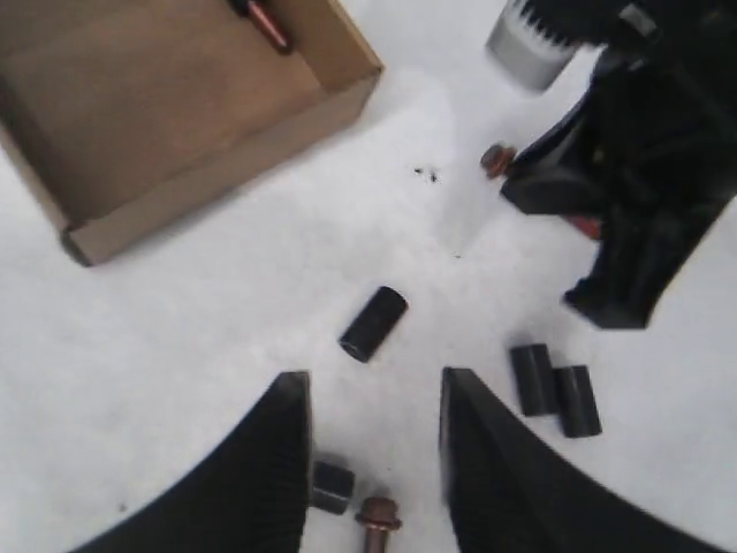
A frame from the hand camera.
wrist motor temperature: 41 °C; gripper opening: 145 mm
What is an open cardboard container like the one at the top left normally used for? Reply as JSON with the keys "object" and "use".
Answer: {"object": "cardboard box", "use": "holding and storing items"}
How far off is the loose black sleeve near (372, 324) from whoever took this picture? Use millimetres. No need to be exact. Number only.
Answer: 266
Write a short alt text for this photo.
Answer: Black grippers above a white surface scattered with small parts, beside an open brown box.
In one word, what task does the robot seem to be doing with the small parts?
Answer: Sorting
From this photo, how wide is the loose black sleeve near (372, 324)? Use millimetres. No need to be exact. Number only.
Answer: 17
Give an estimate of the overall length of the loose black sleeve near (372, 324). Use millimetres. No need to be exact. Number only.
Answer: 37
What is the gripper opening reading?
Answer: 145 mm
